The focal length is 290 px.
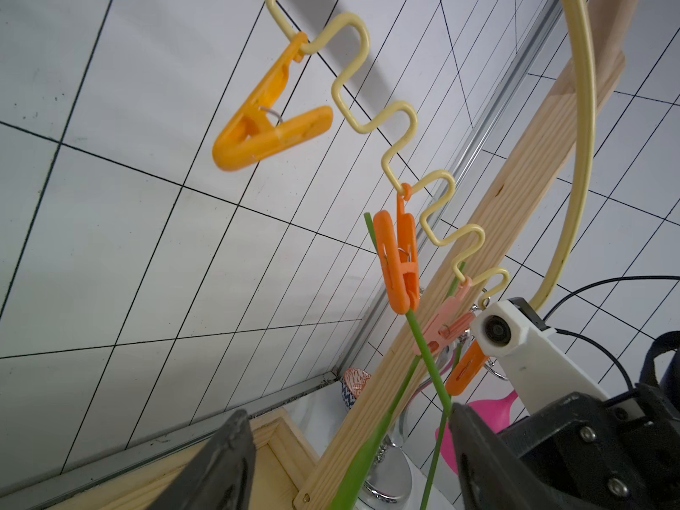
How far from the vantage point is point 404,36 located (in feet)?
1.119

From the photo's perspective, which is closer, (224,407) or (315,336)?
(224,407)

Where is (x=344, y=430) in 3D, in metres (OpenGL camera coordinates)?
(0.005, -0.197, -0.342)

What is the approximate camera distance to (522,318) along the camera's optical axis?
17.1 cm

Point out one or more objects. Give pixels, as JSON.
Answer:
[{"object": "orange clip", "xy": [399, 261]}, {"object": "clothes hanger", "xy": [588, 132]}]

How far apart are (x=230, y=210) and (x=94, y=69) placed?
0.138 m

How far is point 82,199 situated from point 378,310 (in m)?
0.583

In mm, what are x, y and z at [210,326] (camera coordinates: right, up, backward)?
(-158, -82, -354)

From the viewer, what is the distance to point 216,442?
0.077 m

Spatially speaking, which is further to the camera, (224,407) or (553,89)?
(224,407)

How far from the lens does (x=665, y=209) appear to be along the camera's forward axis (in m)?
0.456

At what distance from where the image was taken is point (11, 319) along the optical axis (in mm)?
208

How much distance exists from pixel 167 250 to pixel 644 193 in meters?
0.706

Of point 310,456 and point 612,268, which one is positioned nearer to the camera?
point 310,456

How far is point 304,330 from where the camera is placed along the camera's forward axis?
522 mm

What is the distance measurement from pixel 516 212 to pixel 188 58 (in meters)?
0.301

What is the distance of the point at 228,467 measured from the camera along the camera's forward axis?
0.255 ft

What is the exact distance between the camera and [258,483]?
1.161 ft
